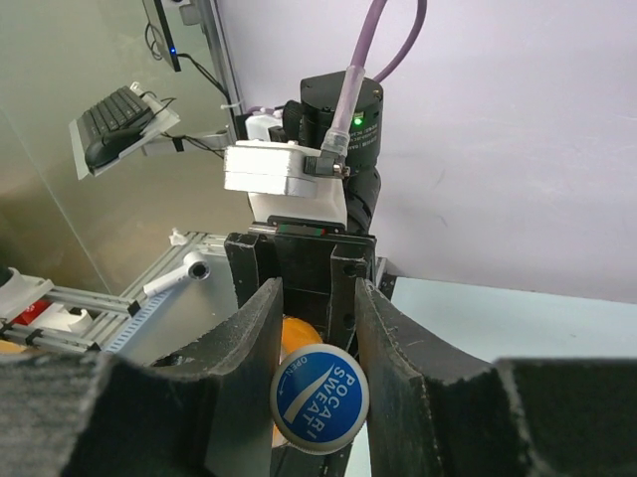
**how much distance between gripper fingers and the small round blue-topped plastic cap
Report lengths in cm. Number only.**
5.2

